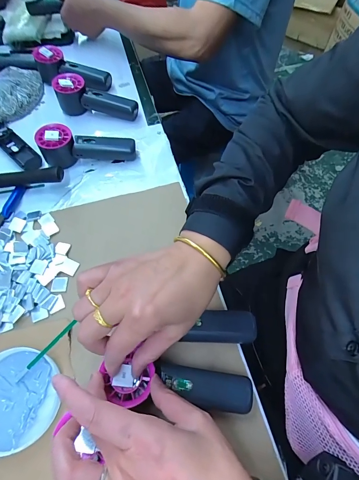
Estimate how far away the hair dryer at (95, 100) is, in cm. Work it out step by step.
Edge pixels: (56, 95), (137, 102)
True size ≈ 15.5 cm
Size in the image = √((137 - 56)² + (102 - 95)²) = 81 px
Focal length ≈ 280 px
Depth = focal length · true size / size in the image = 280 · 15.5 / 81 = 53.6 cm
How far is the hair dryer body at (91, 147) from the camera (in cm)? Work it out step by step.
Edge pixels: (34, 136), (135, 158)
True size ≈ 17.7 cm
Size in the image = √((135 - 34)² + (158 - 136)²) = 103 px
Depth = focal length · true size / size in the image = 280 · 17.7 / 103 = 48.1 cm
